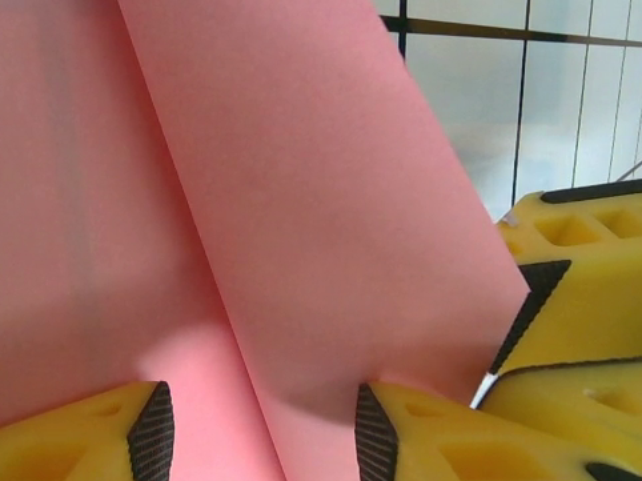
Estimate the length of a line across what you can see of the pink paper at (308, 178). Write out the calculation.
True size ≈ 4.3 cm
Opposite edges: (195, 219), (440, 131)
Apparent size = √((440 − 195)² + (219 − 131)²) = 260 px
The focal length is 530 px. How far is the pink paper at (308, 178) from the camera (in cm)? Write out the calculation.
Distance = focal length × true size ÷ apparent size = 530 × 4.3 ÷ 260 = 8.8 cm
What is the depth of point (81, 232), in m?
0.082
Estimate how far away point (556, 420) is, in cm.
7.1
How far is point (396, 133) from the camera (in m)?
0.081
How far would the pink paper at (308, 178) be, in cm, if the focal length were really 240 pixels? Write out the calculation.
Distance = focal length × true size ÷ apparent size = 240 × 4.3 ÷ 260 = 4.0 cm
